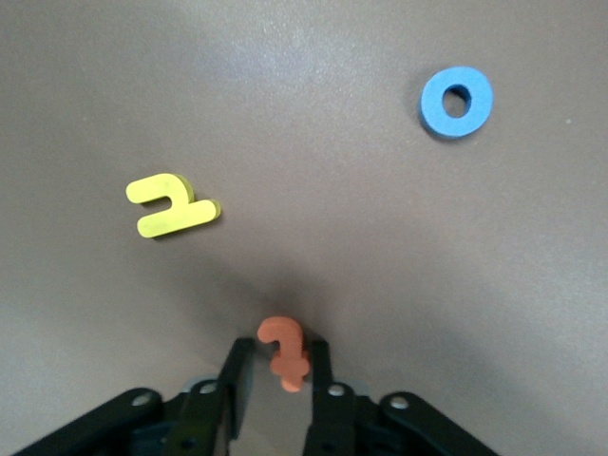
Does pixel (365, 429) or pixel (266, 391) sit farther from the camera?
pixel (266, 391)
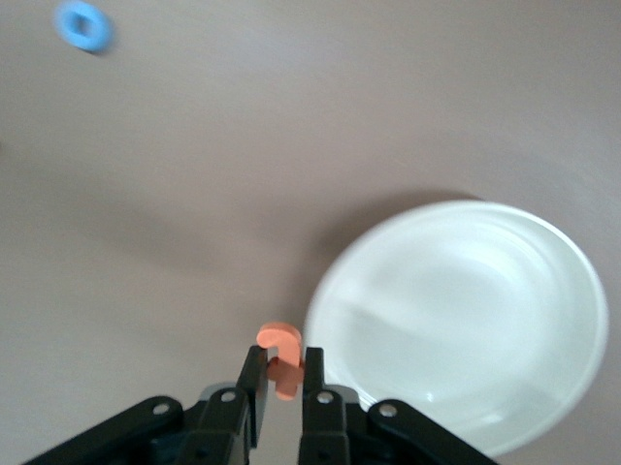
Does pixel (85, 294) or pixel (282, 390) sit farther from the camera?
pixel (85, 294)
